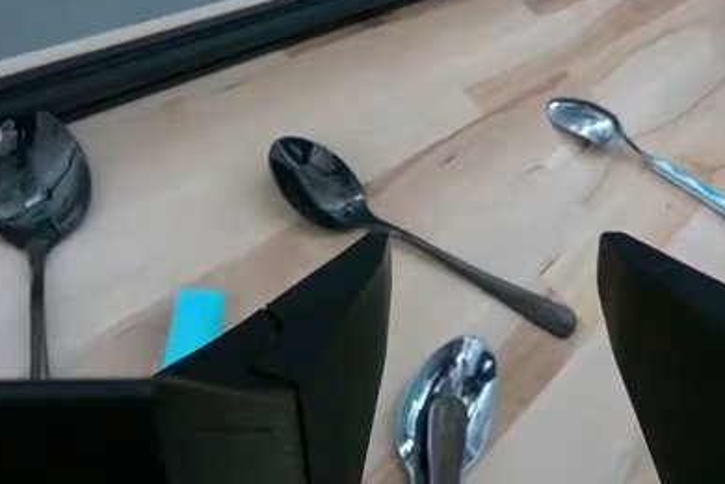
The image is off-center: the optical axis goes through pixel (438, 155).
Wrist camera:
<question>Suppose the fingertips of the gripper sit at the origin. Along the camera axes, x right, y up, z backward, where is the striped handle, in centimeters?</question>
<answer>[17.9, -1.5, -28.8]</answer>
